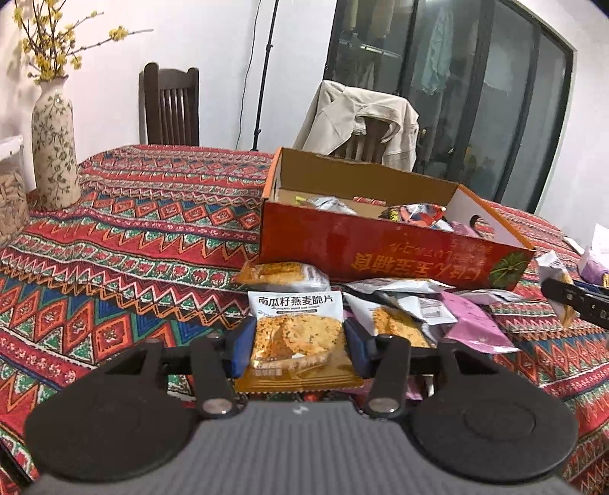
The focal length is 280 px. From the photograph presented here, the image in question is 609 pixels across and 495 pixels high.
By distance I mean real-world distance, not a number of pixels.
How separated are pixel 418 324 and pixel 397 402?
0.476 feet

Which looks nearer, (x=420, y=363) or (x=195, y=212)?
(x=420, y=363)

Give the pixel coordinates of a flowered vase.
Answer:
[53,149]

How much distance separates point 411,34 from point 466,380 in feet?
7.311

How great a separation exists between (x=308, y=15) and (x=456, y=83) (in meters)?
1.411

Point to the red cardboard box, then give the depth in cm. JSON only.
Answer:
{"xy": [381, 248], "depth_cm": 24.7}

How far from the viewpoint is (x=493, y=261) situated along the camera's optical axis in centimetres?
25.9

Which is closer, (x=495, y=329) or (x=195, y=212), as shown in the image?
(x=495, y=329)

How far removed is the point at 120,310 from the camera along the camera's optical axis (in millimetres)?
184

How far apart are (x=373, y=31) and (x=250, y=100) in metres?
1.066

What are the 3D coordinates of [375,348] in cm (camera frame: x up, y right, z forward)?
(-3.6, 2.8, 10.2)

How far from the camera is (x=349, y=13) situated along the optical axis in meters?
1.460

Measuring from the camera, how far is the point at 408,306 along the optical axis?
0.640 feet

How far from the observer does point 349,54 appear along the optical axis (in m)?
1.659

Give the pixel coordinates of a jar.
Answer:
[11, 198]

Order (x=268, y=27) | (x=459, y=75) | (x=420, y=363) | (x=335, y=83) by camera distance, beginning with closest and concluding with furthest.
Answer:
(x=420, y=363) < (x=335, y=83) < (x=268, y=27) < (x=459, y=75)

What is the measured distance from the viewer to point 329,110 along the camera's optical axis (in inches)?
44.68

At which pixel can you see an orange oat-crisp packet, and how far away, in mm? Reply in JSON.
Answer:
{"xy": [295, 335], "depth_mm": 132}

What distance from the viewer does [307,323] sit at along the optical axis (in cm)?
13.7

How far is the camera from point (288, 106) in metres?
1.619

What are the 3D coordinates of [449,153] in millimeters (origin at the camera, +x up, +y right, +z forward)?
(809, 1199, 1975)
